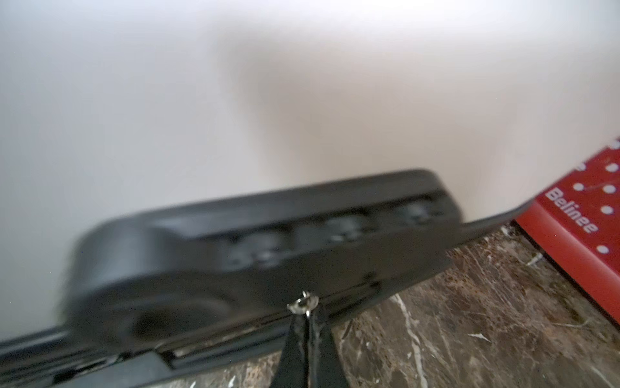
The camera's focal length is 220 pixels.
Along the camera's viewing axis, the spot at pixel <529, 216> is 229 millimetres out.
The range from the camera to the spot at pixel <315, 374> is 62 millimetres.
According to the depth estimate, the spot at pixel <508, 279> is 218 millimetres from the camera.
